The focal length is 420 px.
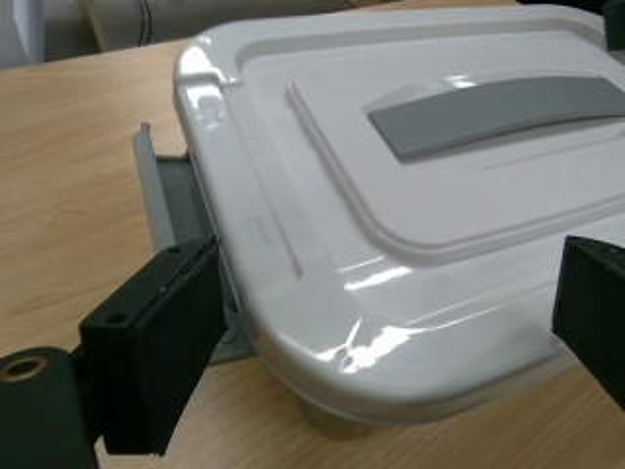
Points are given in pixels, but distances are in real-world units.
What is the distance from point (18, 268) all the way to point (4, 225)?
1.49 inches

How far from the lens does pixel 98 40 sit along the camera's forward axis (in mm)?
1491

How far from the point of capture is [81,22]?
155.5cm

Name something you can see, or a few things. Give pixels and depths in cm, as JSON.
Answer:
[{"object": "box", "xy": [483, 196], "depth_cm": 13.5}]

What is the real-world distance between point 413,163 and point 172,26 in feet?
5.492

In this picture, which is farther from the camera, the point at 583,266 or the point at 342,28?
the point at 342,28

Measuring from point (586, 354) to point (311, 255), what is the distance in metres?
0.064

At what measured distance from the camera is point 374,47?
203 millimetres

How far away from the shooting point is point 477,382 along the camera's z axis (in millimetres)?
85

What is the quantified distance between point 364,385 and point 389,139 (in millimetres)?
98

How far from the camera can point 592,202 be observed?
0.453 ft

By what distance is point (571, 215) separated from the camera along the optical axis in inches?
5.12

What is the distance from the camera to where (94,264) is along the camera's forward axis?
0.865 ft

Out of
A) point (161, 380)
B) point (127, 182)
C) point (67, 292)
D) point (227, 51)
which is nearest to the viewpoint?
point (161, 380)

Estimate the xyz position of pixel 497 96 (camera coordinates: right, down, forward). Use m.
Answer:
(0.079, -0.059, 0.174)

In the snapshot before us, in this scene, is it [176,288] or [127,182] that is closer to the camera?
[176,288]

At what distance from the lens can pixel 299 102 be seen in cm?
17.2

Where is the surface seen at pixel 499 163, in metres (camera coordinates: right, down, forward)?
(0.070, -0.027, 0.153)
